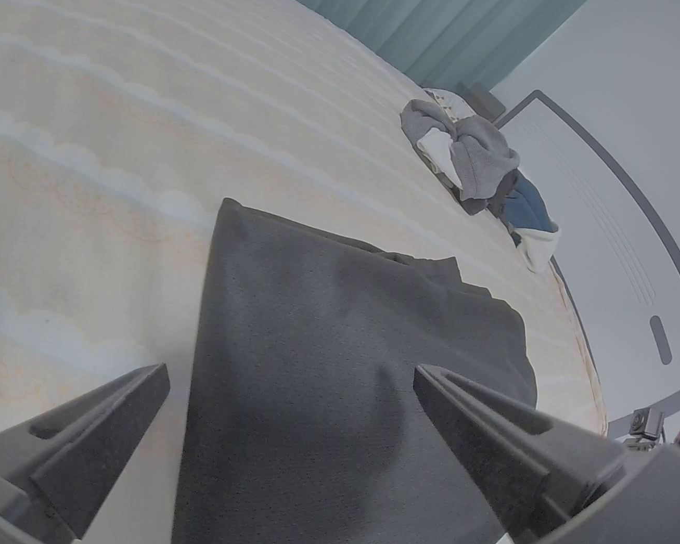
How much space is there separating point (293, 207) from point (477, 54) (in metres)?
1.825

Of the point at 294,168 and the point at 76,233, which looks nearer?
the point at 76,233

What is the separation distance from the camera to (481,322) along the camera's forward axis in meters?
0.226

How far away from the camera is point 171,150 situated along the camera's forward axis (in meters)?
0.120

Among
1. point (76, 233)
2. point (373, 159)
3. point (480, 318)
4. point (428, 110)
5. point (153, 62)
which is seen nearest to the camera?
point (76, 233)

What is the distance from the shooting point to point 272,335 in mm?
108

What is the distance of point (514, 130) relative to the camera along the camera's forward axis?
117.4 centimetres

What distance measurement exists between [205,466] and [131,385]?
4.0cm

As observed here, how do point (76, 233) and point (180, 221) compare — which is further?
point (180, 221)

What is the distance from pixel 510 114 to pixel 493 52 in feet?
1.404

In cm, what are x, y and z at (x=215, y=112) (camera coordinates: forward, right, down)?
(15.6, -8.5, -11.2)

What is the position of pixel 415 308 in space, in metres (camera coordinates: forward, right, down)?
(0.172, 0.048, 0.023)

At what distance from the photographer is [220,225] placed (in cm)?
12.1

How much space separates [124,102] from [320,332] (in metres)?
0.173

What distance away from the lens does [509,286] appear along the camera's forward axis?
40.6 centimetres

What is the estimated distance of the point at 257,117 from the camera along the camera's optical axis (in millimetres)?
183

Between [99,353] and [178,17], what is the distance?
0.346 meters

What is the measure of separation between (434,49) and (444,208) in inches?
58.16

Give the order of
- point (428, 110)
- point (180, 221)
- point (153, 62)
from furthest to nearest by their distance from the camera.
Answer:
point (428, 110)
point (153, 62)
point (180, 221)

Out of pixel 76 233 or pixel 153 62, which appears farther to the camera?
pixel 153 62

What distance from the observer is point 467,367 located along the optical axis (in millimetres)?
189

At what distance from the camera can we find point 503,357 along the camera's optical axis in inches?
9.24

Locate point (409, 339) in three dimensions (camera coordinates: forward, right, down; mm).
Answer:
(158, 41, 39)
